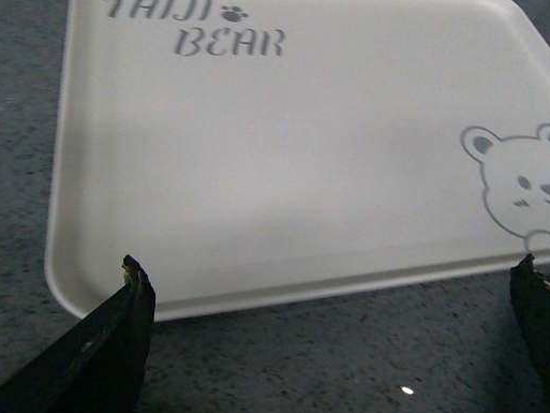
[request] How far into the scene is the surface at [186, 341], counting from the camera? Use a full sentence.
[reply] The camera depth at the surface at [186, 341] is 7.7 inches.
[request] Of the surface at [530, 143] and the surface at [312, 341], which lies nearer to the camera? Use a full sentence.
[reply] In the comparison between the surface at [530, 143] and the surface at [312, 341], the closer to the camera is the surface at [312, 341].
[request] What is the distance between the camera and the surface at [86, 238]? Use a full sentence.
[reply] The z-distance from the camera to the surface at [86, 238] is 8.3 inches.
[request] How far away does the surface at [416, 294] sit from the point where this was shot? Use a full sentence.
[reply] As far as I can tell, the surface at [416, 294] is 9.1 inches from the camera.
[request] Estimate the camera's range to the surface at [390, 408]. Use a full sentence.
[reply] Measured from the camera, the surface at [390, 408] is 7.8 inches away.
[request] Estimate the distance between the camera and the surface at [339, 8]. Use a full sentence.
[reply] As far as I can tell, the surface at [339, 8] is 14.2 inches from the camera.
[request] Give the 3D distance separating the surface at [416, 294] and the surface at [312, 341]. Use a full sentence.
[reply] The vector from the surface at [416, 294] to the surface at [312, 341] has a length of 2.6 inches.
